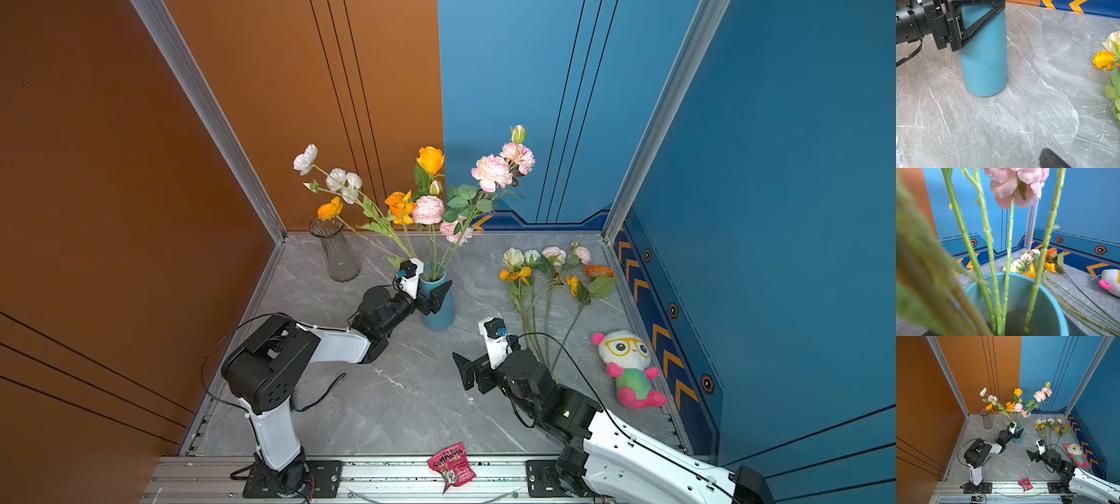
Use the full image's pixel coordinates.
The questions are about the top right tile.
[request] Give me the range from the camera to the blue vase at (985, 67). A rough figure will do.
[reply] 11 inches
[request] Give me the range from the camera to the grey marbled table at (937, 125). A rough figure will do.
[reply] 12 inches
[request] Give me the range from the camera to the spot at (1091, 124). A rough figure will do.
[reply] 13 inches
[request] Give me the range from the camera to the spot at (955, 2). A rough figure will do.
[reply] 7 inches
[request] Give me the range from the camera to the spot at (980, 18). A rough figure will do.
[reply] 8 inches
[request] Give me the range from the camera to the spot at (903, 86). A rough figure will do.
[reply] 13 inches
